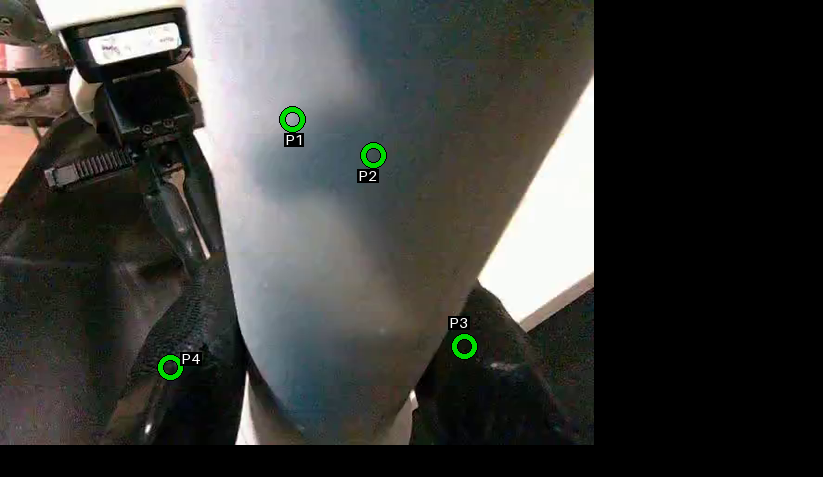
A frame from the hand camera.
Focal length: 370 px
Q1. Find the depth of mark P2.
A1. about 4.3 centimeters

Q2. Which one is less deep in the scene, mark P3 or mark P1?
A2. mark P1

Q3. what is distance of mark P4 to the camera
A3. about 6.1 centimeters

